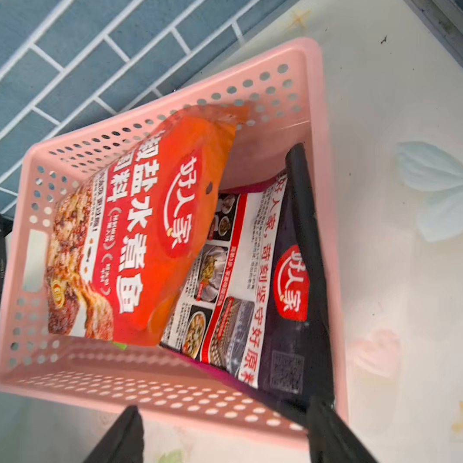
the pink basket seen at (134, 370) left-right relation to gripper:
left
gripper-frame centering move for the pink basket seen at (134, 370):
92 mm to the left / 162 mm down
